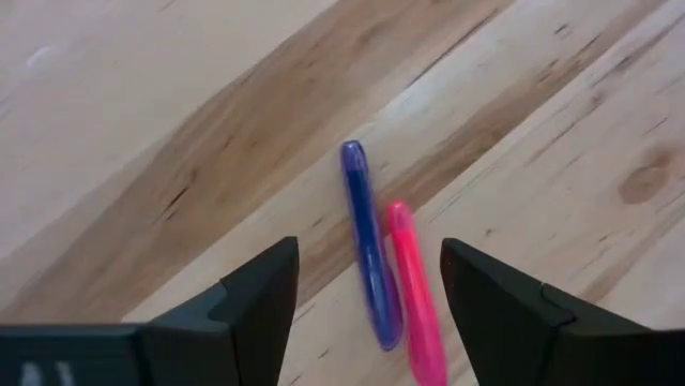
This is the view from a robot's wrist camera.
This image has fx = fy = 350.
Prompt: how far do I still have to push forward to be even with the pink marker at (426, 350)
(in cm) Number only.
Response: 2.3

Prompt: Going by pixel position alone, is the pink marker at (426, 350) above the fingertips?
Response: nope

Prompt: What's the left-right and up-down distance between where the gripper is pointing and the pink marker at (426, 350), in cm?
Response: 2.6 right and 6.0 down

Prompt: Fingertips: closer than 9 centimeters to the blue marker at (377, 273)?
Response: yep

